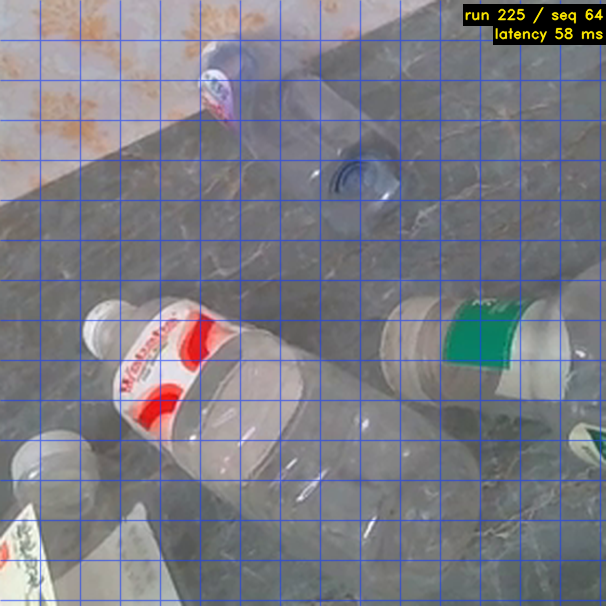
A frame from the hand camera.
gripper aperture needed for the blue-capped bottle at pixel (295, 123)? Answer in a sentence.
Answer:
The true width of the blue-capped bottle at pixel (295, 123) is 1.9 inches.
